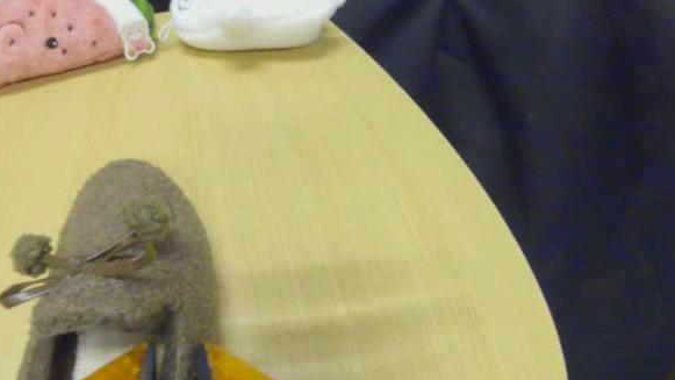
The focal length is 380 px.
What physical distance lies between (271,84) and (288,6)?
0.102 metres

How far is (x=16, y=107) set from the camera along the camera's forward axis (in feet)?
0.928

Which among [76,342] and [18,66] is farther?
[18,66]

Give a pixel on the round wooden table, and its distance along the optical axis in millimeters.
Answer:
(364, 222), 252 millimeters

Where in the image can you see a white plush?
[255, 0]

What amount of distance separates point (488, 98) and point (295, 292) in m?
0.718

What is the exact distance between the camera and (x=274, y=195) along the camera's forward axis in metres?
0.255

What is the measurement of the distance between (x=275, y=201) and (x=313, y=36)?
26.1 centimetres

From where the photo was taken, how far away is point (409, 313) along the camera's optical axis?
208 millimetres

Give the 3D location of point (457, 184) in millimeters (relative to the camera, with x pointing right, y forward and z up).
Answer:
(102, 300, 5)

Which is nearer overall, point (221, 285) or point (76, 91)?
point (221, 285)

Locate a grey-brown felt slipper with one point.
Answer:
(124,257)

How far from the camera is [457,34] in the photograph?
2.466 ft

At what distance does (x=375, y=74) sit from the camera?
421mm

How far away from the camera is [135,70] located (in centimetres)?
36.1

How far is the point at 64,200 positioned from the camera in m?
0.212

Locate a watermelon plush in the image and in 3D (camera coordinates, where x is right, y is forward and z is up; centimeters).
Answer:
(33, 31), at (-31.1, 27.2, 20.8)

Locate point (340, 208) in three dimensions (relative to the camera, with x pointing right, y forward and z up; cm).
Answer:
(0.3, 25.8, -1.4)

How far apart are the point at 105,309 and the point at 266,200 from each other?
145mm

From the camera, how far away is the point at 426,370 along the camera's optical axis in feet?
0.600

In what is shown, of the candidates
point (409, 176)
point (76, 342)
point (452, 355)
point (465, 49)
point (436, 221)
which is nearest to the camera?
point (76, 342)
